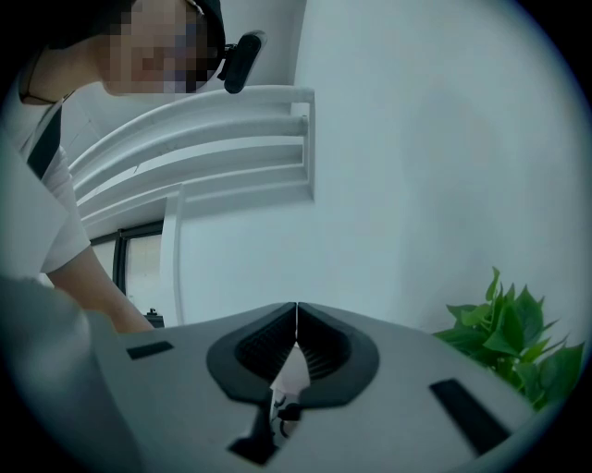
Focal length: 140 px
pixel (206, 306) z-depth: 24.2 inches
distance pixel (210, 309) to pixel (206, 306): 1.0 inches
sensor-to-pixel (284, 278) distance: 28.7 inches
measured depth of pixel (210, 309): 24.2 inches
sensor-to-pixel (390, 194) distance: 12.8 inches
